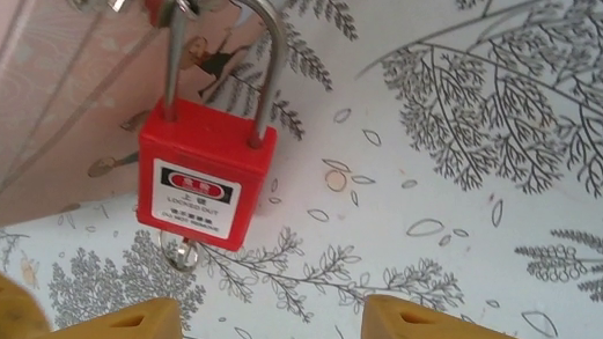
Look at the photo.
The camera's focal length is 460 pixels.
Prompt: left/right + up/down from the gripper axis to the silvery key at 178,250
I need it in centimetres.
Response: To center the silvery key at 178,250 on the tool axis, the gripper moves 4.0 centimetres to the left and 5.3 centimetres down.

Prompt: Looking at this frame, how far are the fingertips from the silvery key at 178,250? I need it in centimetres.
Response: The fingertips are 11.2 centimetres from the silvery key at 178,250.

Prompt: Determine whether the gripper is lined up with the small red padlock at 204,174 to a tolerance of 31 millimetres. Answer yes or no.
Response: yes

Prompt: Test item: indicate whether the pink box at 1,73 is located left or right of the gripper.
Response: Left.

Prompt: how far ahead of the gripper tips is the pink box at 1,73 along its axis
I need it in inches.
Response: Approx. 1.4 inches.

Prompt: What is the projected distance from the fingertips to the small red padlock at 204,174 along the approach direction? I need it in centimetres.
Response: 5.0 centimetres or so.

